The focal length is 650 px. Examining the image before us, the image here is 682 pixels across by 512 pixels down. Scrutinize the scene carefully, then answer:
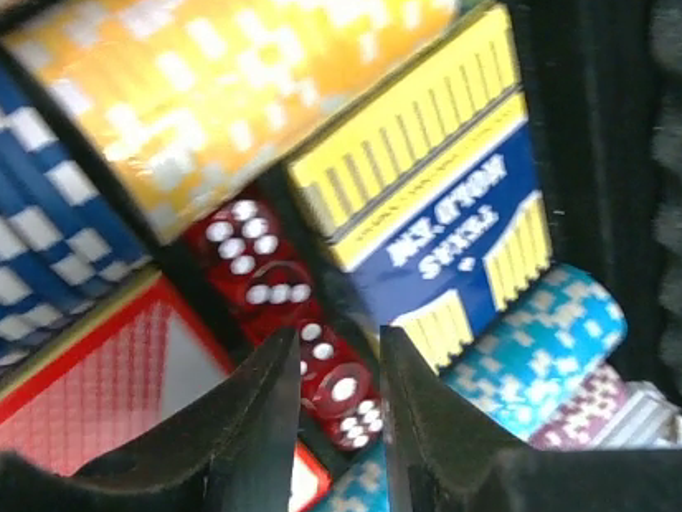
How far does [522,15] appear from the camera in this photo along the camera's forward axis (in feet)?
0.506

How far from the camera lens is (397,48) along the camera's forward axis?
0.112 metres

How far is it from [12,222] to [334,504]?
0.131 meters

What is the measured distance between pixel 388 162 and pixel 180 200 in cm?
6.1

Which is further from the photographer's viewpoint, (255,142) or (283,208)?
(283,208)

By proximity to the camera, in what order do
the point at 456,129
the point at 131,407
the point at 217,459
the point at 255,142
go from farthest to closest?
the point at 456,129 > the point at 131,407 > the point at 255,142 > the point at 217,459

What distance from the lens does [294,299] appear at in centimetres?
14.8

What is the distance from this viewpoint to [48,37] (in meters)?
0.089

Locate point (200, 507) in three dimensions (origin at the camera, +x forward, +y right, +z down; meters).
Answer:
(0.065, -0.014, 0.025)

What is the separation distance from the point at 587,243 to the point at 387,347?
10.3 cm

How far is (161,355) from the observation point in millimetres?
131

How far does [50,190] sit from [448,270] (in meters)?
0.113

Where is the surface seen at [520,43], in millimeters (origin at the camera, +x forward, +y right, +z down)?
(158, 44, -52)

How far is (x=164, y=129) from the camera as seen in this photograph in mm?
92

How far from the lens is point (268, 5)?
0.315 ft

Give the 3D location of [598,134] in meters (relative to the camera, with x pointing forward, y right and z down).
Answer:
(0.167, 0.067, -0.032)

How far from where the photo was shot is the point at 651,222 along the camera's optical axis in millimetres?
206

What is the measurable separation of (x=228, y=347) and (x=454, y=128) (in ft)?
0.243

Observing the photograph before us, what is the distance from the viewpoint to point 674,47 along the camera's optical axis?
0.159 m

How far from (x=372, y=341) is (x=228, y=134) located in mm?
89

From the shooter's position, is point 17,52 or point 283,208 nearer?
point 17,52

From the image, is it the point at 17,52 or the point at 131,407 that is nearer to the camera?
the point at 17,52

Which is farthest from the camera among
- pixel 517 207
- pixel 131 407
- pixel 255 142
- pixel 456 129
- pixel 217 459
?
pixel 517 207
